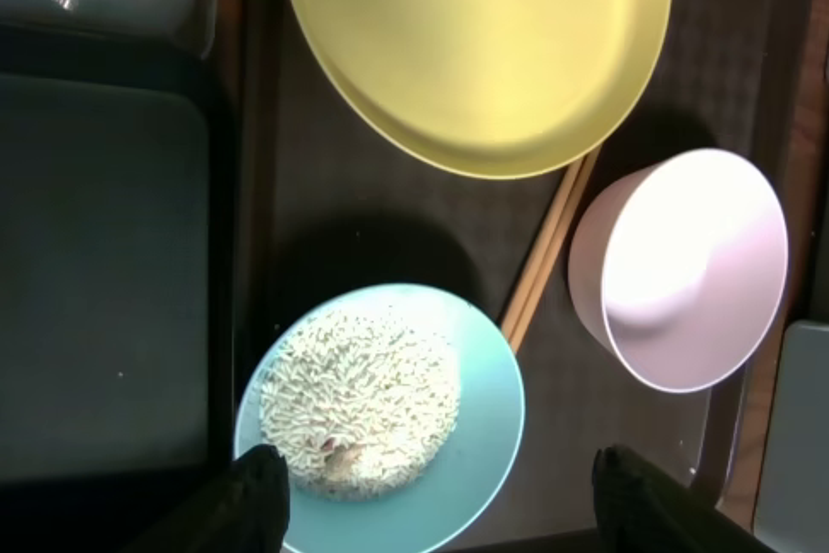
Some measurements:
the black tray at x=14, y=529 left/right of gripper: left
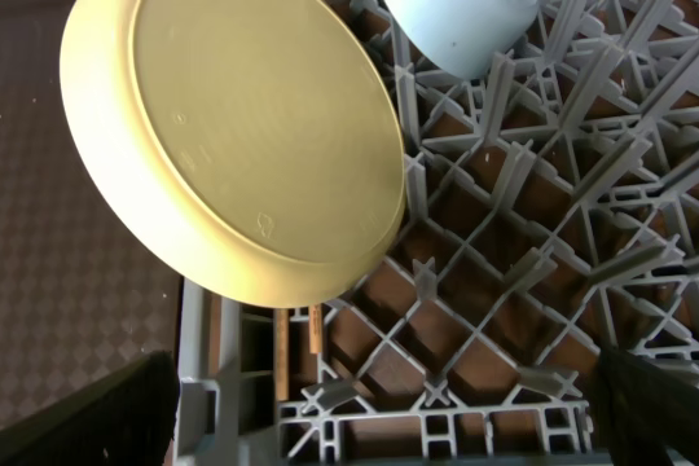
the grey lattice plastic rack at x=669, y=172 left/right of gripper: right
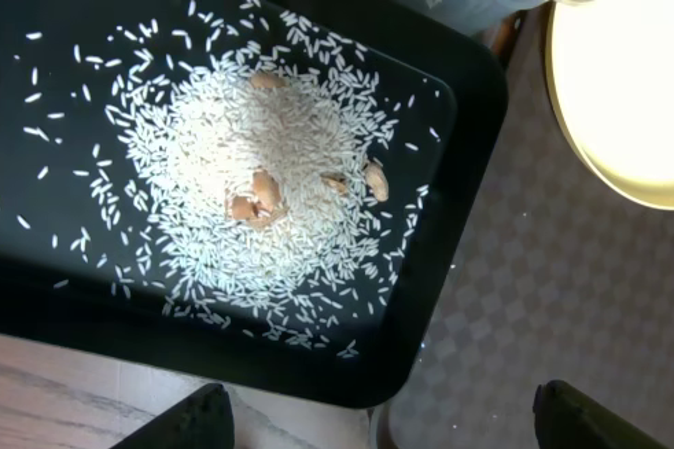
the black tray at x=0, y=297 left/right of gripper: left
